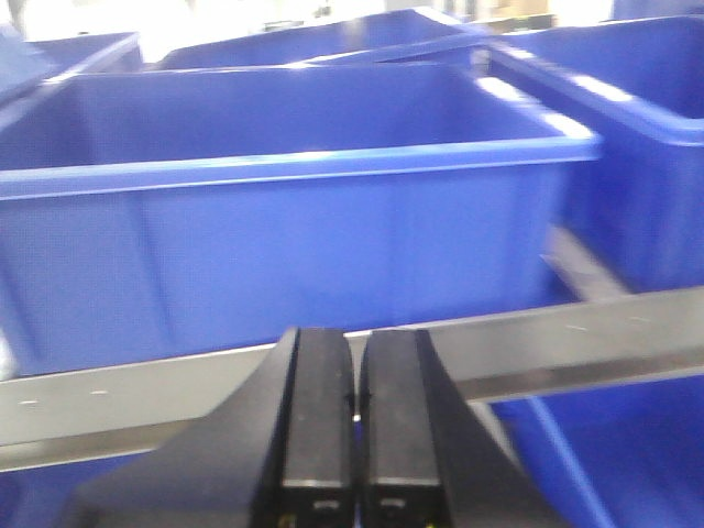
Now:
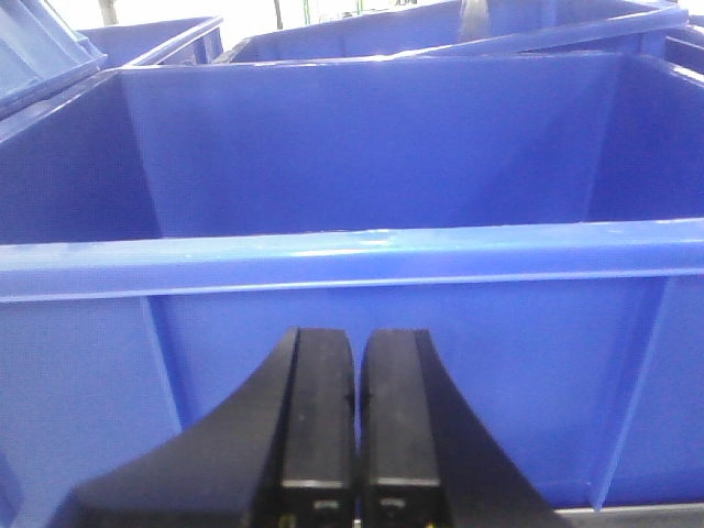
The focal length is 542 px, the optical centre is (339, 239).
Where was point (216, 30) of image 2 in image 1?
[136, 43]
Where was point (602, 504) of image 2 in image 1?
hidden
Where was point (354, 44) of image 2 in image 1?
[261, 56]
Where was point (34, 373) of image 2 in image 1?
out of view
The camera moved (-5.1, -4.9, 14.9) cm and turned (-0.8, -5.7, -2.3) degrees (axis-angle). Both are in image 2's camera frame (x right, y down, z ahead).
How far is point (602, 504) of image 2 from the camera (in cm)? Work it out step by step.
In image 1: hidden, so can't triangulate
Estimated depth ~ 27.0 cm
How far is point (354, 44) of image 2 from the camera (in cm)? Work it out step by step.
In image 1: (261, 56)
Lens distortion: small
Without the rotation = (261, 56) rotated by (0.8, 5.7, 2.3) degrees = (323, 47)
Disparity in x = 323 - 354 = -31 px
Pixels from centre = 323 - 339 = -16 px
Depth = (focal length * move right - pixels from centre * move ahead) / disparity = (542 * (-5.1) - (-16) * 14.9) / (-31) = (-2764.2 - (-238.4)) / (-31) = -2525.8 / (-31) = 81.5 cm
